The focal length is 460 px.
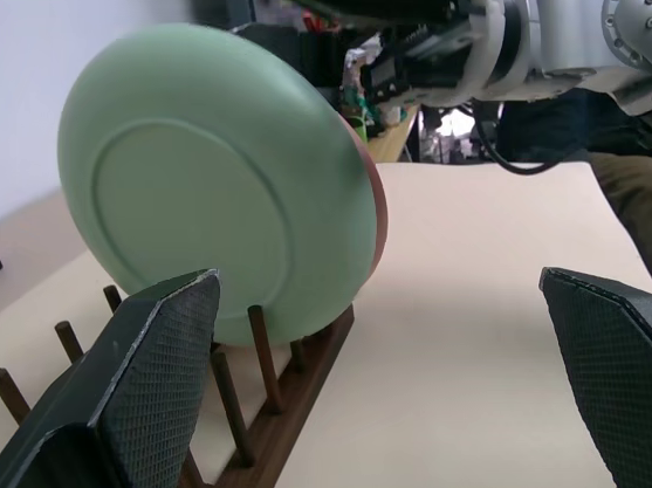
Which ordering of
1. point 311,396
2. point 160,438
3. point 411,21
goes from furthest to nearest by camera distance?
point 311,396, point 411,21, point 160,438

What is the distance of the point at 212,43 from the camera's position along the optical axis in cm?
20.3

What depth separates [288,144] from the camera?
204mm

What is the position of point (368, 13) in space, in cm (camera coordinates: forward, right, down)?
(18.2, 1.7, -9.1)

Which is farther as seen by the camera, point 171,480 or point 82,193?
point 82,193

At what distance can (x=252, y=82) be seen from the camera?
0.656 ft

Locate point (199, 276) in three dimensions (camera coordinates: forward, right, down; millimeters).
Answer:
(93, -25, 7)

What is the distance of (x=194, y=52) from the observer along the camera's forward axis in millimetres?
201

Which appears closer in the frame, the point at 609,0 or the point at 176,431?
the point at 176,431

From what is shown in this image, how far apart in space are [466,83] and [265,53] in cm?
9.8

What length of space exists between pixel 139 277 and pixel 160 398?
0.21 meters

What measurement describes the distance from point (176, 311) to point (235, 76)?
0.15 m

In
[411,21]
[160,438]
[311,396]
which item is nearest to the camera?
[160,438]

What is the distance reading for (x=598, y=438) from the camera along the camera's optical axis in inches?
3.14

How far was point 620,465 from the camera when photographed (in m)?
0.07

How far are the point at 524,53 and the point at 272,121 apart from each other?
132mm

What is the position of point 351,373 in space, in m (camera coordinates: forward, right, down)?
(0.334, 0.019, 0.094)

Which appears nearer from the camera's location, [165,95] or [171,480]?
[171,480]

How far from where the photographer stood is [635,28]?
0.22 meters

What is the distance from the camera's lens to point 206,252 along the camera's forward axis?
9.58 inches

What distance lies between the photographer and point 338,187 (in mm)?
217

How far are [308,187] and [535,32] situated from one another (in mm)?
138
